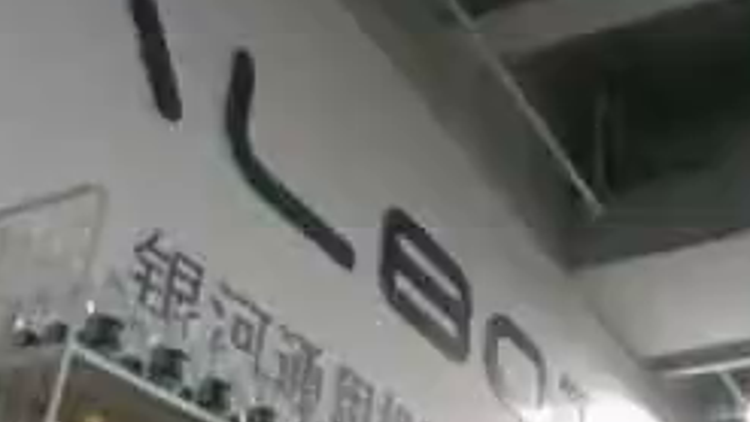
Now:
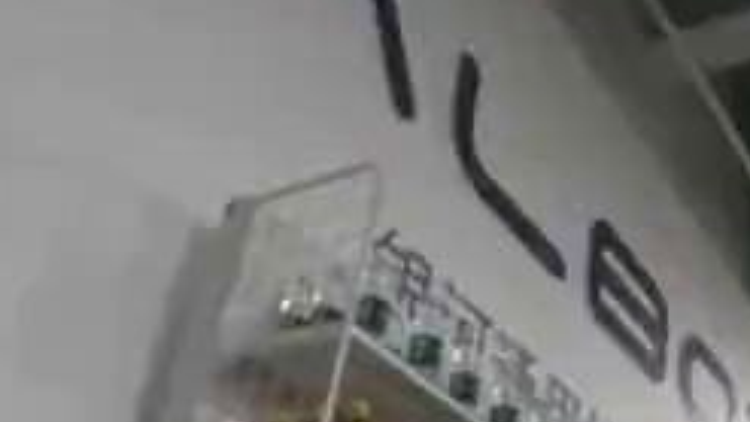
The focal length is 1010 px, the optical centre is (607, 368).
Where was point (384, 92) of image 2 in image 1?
[143, 94]
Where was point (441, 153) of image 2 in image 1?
[212, 153]
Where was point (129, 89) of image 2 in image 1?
out of view
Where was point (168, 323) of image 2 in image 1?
out of view
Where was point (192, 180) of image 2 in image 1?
out of view
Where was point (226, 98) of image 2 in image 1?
out of view
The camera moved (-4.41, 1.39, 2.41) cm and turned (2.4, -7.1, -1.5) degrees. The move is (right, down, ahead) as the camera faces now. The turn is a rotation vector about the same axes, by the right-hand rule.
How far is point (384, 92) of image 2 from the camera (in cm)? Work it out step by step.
Same point in image 1: (143, 94)
Lens distortion: small
Corrected for the turn = (143, 94) rotated by (-2.4, 7.1, 1.5) degrees = (297, 141)
Disparity in x = 297 - 384 = -87 px
Pixels from centre = 297 - 607 = -310 px
Depth = (focal length * move right - pixels from centre * move ahead) / disparity = (1010 * (-4.41) - (-310) * 2.41) / (-87) = (-4454.1 - (-747.1)) / (-87) = -3707 / (-87) = 42.6 cm
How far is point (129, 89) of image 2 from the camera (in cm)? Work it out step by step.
Same point in image 1: out of view, so can't triangulate
Depth ≈ 30.0 cm
